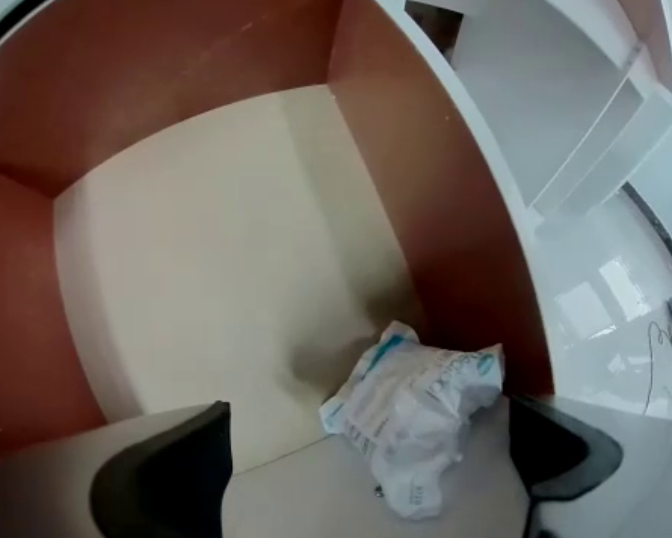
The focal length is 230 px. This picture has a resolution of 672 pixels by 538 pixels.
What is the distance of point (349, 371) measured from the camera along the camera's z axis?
0.485 ft

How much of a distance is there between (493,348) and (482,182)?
0.080m

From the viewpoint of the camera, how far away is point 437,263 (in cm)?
13.0

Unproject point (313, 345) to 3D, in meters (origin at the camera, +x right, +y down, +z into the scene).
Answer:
(-0.016, 0.051, 0.148)

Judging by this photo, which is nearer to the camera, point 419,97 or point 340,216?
point 419,97

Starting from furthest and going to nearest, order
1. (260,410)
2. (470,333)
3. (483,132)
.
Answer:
(260,410)
(470,333)
(483,132)

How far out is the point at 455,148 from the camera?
0.289 ft

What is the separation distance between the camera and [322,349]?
0.488 ft

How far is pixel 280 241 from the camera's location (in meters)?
0.156

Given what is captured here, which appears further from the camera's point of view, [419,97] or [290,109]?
[290,109]

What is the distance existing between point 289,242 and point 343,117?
11.6 centimetres

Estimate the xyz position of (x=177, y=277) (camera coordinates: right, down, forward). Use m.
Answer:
(-0.109, 0.004, 0.144)

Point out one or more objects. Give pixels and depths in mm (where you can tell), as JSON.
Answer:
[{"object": "crumpled white packet", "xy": [416, 402]}, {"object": "drawer", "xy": [200, 228], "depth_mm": 151}]

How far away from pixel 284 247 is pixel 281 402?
0.349ft

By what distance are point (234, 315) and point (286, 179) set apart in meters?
0.101

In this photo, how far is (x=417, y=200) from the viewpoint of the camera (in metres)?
0.127

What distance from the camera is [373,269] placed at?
0.526 feet

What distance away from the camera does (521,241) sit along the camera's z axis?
2.84 inches
